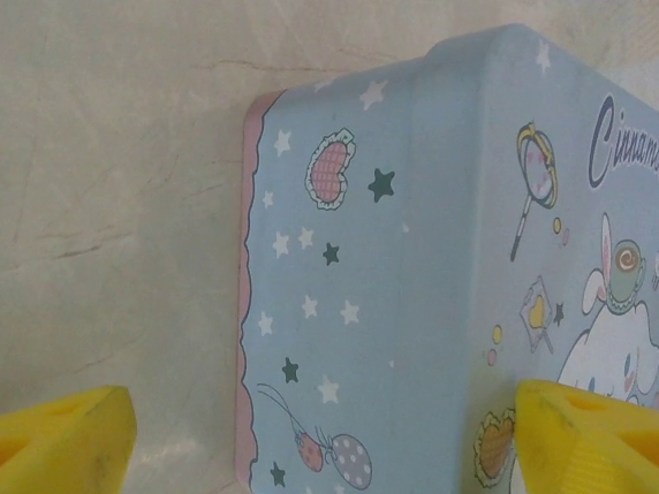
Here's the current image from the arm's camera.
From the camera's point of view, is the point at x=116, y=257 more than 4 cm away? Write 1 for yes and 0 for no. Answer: 1
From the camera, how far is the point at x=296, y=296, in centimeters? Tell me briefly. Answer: Relative to the camera, the point at x=296, y=296 sits at a depth of 10.7 cm.
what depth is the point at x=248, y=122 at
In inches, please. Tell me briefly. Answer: The depth of the point at x=248, y=122 is 4.7 in.
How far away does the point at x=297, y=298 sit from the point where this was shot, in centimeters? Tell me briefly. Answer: The point at x=297, y=298 sits 10.7 cm from the camera.
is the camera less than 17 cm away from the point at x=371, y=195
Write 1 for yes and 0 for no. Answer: 1
